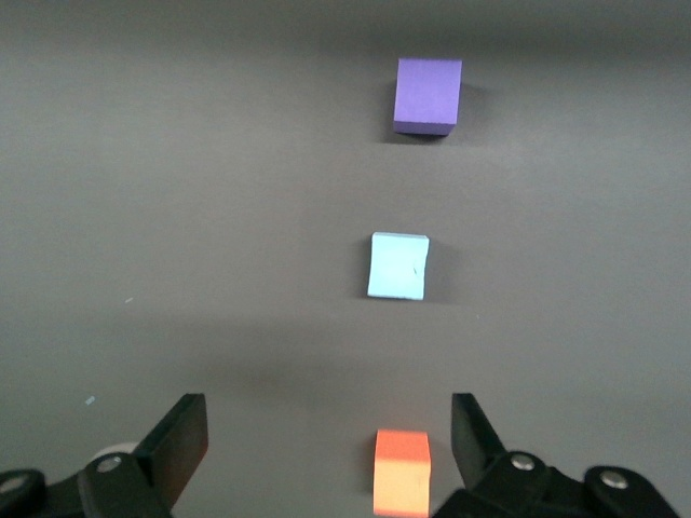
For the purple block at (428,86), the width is 6.0 centimetres.
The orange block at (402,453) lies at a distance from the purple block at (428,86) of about 38.9 centimetres.
